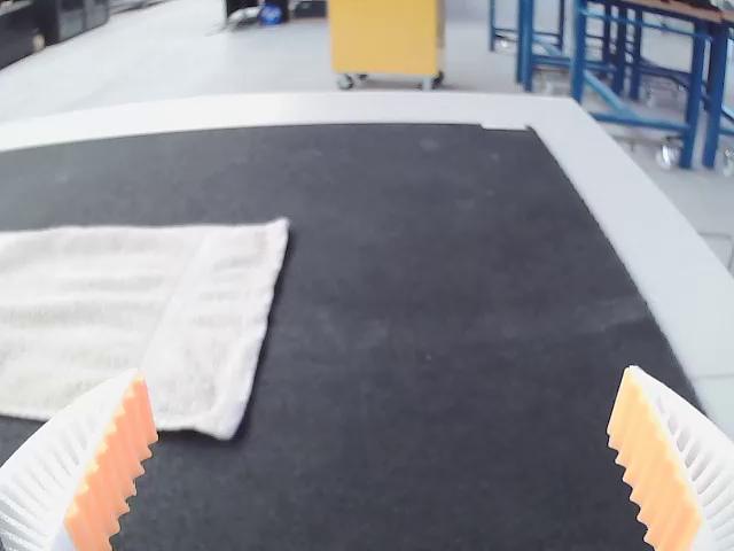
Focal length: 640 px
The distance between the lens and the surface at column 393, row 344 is forty-four centimetres.
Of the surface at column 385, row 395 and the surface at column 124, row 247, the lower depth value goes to the surface at column 385, row 395.
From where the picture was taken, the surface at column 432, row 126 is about eighty-six centimetres away.
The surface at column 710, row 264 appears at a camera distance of fifty-five centimetres.
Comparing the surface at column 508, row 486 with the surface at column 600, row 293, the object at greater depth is the surface at column 600, row 293.
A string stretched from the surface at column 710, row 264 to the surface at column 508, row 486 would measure thirty-seven centimetres.
